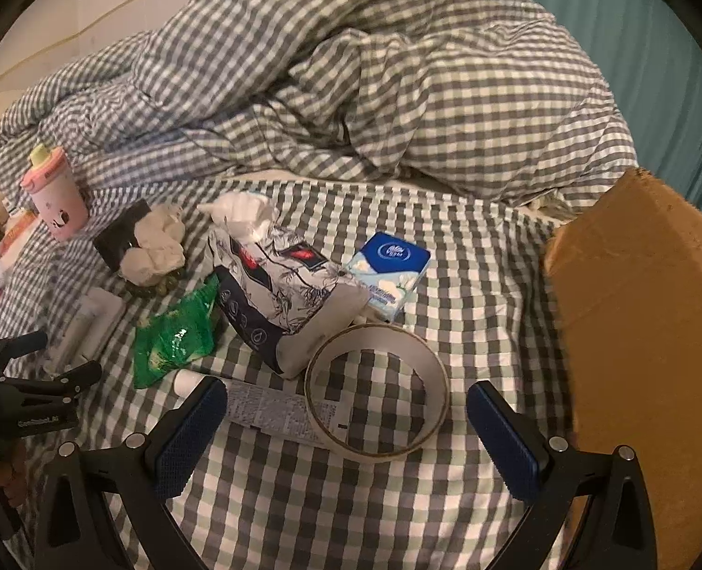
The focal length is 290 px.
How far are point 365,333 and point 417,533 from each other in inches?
5.33

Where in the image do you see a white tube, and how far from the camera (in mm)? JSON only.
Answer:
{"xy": [274, 411], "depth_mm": 165}

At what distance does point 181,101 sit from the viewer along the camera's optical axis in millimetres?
259

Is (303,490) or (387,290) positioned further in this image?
(387,290)

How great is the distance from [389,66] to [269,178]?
20.5 centimetres

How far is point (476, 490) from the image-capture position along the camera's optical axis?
0.129 m

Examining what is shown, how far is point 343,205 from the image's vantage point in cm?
29.7

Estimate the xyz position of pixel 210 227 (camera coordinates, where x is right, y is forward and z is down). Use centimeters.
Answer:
(-14.8, 27.7, -6.2)

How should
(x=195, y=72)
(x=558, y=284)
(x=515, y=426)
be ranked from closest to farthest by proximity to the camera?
(x=515, y=426), (x=558, y=284), (x=195, y=72)

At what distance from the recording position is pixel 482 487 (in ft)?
0.425

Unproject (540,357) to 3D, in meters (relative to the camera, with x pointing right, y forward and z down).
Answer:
(0.153, 0.192, 0.057)

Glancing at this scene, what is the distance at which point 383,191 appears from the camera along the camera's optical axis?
0.307 meters

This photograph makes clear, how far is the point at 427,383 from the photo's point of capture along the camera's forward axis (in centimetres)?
17.6

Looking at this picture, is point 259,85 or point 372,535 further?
point 259,85

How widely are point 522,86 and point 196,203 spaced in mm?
389

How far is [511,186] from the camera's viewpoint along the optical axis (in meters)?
0.270

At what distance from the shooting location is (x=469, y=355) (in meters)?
0.192

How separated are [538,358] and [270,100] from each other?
39.4 cm

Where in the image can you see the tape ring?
(379, 390)

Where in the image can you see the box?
(629,310)
